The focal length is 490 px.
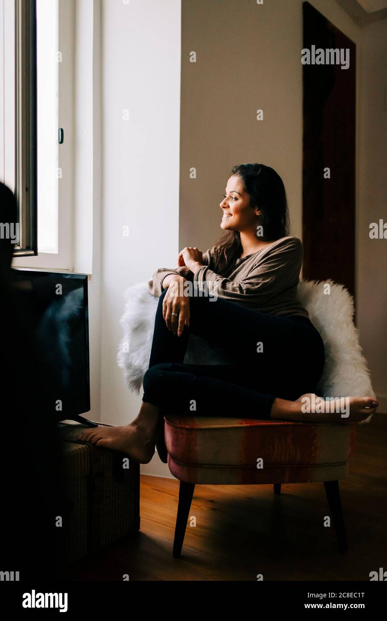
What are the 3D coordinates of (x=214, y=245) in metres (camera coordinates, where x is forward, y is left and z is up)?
(1.85, -0.08, 0.24)

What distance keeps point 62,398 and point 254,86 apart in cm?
170

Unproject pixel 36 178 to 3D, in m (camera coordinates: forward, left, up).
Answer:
(1.72, 0.55, 0.46)

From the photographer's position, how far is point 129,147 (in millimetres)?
1976

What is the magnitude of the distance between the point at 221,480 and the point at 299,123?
6.86ft

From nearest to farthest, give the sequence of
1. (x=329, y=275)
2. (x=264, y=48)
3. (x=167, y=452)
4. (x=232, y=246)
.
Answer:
(x=167, y=452), (x=232, y=246), (x=264, y=48), (x=329, y=275)

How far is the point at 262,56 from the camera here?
2301 millimetres

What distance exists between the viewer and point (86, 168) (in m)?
2.05

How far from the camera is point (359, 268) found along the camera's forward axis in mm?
3180

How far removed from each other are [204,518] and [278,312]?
0.67 metres

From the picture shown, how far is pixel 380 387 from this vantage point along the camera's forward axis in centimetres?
309

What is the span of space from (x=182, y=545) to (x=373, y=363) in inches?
84.9

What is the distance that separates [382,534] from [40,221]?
5.52 feet

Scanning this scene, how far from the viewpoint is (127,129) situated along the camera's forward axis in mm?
1979

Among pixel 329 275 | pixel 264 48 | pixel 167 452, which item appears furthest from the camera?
pixel 329 275

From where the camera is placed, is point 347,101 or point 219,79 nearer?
point 219,79

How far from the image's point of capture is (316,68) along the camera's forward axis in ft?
9.03

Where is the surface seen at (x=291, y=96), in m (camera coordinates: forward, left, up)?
(2.56, -0.51, 1.12)

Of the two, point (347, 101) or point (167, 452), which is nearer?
point (167, 452)

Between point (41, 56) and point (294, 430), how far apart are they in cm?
177

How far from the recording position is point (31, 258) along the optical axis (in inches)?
74.1

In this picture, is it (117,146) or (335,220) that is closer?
(117,146)

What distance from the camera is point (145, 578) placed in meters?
1.15
